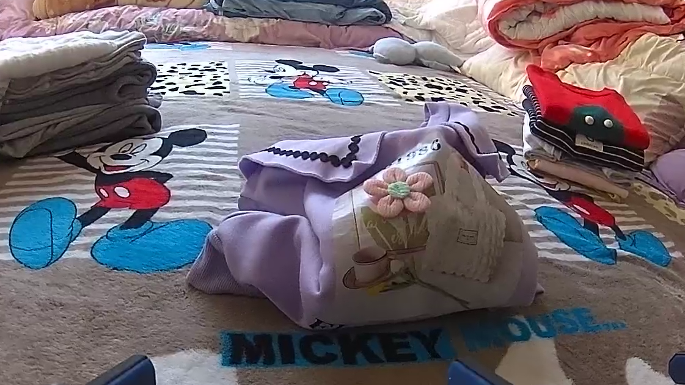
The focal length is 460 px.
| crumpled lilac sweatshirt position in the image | (362, 229) |
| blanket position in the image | (68, 302) |
